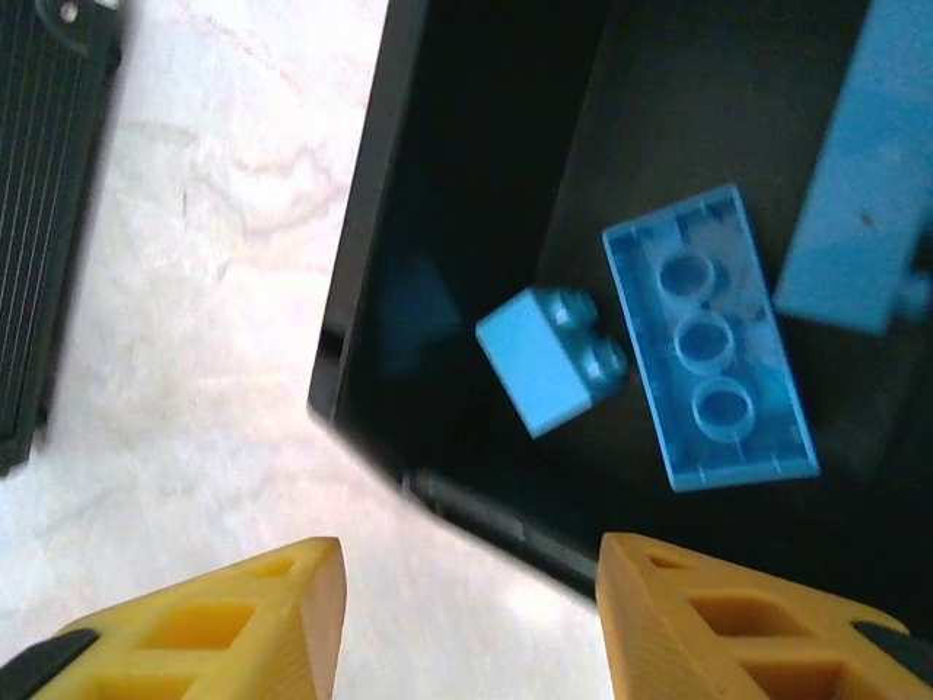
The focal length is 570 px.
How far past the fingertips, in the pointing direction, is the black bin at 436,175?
About 5.8 centimeters
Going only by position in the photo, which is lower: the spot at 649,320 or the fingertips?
The fingertips
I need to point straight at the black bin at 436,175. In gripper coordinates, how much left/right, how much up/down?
0.7 centimeters left and 5.2 centimeters up
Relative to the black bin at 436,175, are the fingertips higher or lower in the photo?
Lower
